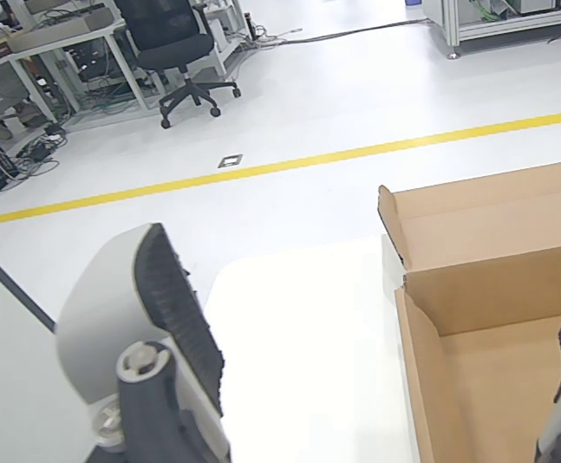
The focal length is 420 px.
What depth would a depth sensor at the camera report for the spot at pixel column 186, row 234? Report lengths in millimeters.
Around 1985 mm.

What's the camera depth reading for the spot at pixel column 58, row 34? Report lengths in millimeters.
Around 3436 mm.

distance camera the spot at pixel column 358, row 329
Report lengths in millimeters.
Around 395 mm.

